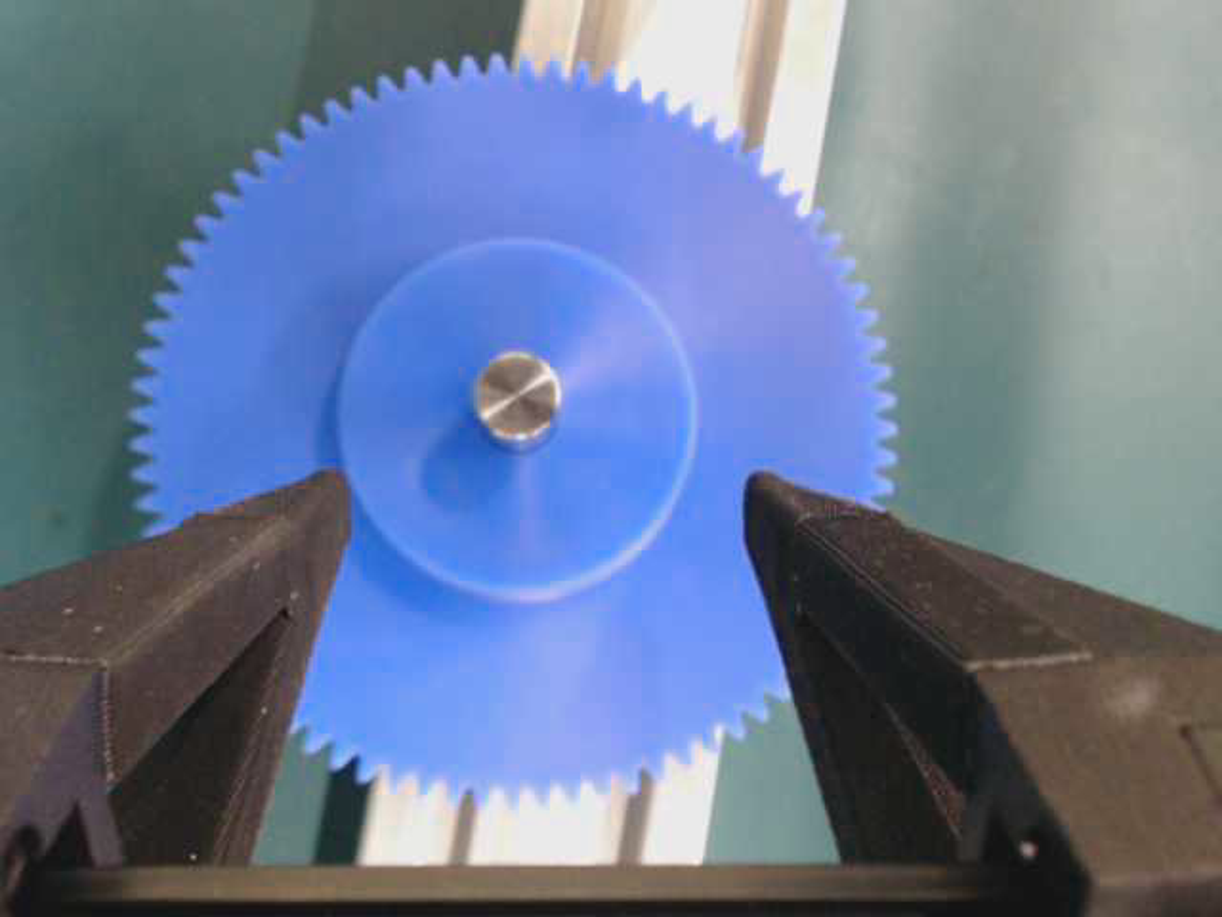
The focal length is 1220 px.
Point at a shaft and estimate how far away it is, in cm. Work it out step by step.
Location: (518, 398)
Opposite edges: (517, 352), (517, 444)
Size in pixels = 444 - 352 = 92 px
Actual size ~ 1.1 cm
Depth = focal length * actual size / size in pixels = 1220 * 1.1 / 92 = 14.6 cm
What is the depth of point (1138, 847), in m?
0.077
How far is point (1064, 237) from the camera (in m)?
0.247
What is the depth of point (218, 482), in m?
0.167
